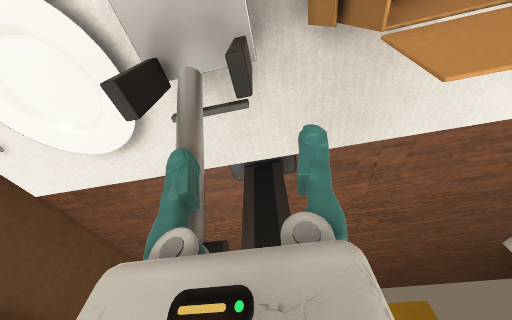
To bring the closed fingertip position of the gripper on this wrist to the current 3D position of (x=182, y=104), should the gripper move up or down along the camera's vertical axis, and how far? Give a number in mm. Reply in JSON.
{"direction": "up", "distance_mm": 40}

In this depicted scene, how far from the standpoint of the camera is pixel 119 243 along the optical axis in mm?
2212

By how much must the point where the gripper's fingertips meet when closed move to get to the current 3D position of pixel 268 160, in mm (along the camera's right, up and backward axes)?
(80, -10, -951)

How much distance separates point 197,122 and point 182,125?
0.039 feet

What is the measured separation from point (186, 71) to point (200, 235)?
139 mm

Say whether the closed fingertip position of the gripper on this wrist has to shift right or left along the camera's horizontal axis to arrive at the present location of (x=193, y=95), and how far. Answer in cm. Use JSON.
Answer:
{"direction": "left", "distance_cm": 4.7}

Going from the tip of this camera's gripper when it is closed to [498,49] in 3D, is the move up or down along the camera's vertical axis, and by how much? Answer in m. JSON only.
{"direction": "up", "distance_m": 0.053}

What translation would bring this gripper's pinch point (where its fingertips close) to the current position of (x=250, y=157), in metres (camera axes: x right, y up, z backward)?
(-0.006, -0.001, -0.282)

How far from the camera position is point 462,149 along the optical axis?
53.60 inches

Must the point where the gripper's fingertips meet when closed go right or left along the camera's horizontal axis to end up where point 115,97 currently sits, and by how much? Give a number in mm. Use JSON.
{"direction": "left", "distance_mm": 108}

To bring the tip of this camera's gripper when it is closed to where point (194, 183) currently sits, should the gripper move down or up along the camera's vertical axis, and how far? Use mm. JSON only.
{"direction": "down", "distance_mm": 20}

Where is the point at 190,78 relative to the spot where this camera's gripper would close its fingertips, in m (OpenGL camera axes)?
(-0.052, 0.066, -0.039)

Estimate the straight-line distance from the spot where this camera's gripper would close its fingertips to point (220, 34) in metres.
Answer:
0.147

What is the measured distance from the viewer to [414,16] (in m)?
0.140

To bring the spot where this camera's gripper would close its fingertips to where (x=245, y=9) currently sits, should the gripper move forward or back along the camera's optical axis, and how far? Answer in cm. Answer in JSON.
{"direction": "forward", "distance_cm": 5.7}

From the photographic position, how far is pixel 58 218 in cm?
174.2

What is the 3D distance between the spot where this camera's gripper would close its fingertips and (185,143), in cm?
5.1

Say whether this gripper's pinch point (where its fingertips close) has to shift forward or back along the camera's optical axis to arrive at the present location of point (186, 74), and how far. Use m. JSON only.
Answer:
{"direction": "forward", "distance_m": 0.040}

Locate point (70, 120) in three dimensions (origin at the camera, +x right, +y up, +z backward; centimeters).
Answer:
(-34.0, 7.2, -33.4)
